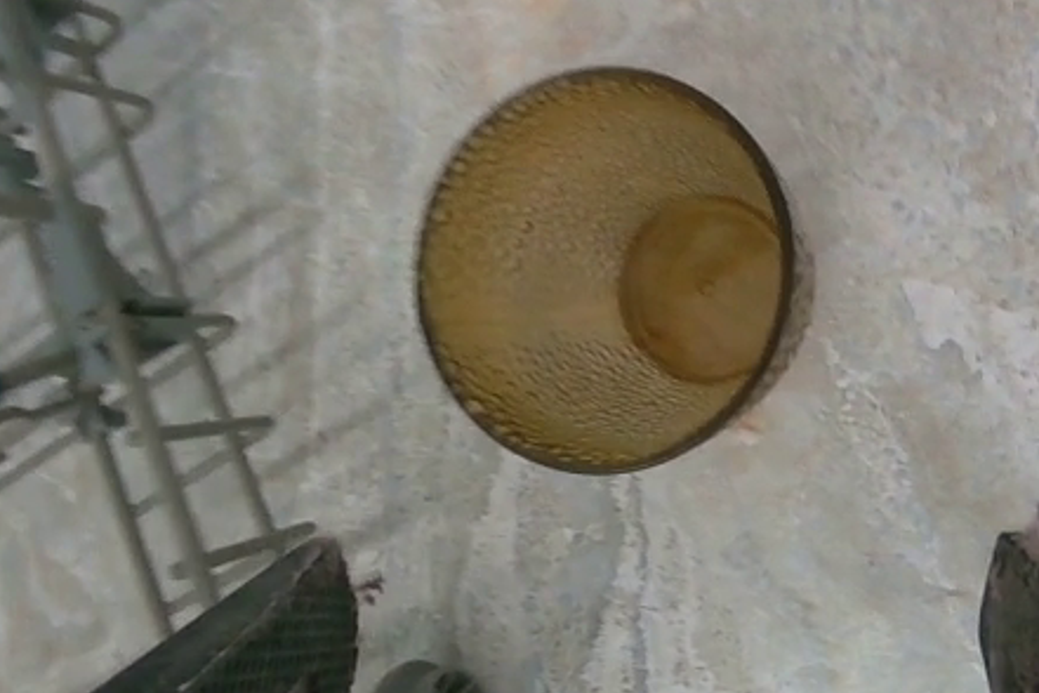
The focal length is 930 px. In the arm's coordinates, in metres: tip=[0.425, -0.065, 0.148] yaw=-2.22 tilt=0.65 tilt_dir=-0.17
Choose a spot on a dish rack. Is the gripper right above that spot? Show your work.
Dish rack: at (31, 130)
Spot straight below the gripper: (856, 452)
Offset right in the picture ≈ -0.174 m
Offset up in the picture ≈ 0.076 m
Picture right, in the arm's axes = (cos(yaw), sin(yaw)) = (cos(-2.22), sin(-2.22)) = (-0.605, -0.797)
Picture up, in the arm's axes = (-sin(yaw), cos(yaw)) = (0.797, -0.605)
Move = offset right × picture right + offset up × picture up = -0.174 × (-0.605, -0.797) + 0.076 × (0.797, -0.605) = (0.166, 0.093) m
Goal = tip + move = (0.425, -0.065) + (0.166, 0.093) = (0.591, 0.028) m
Distance to move = √(0.166² + 0.093²) = 0.190 m
Lined up (within 0.02 m)? 0.190 ≥ 0.02, so no
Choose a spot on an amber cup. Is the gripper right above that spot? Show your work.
Amber cup: at (604, 267)
Spot straight below the gripper: (856, 452)
Offset right in the picture ≈ -0.061 m
Offset up in the picture ≈ 0.046 m
Picture right, in the arm's axes = (cos(yaw), sin(yaw)) = (cos(-2.22), sin(-2.22)) = (-0.605, -0.797)
Picture up, in the arm's axes = (-sin(yaw), cos(yaw)) = (0.797, -0.605)
Move = offset right × picture right + offset up × picture up = -0.061 × (-0.605, -0.797) + 0.046 × (0.797, -0.605) = (0.074, 0.021) m
Goal = tip + move = (0.425, -0.065) + (0.074, 0.021) = (0.499, -0.044) m
Distance to move = √(0.074² + 0.021²) = 0.077 m
Lined up (within 0.02 m)? 0.077 ≥ 0.02, so no
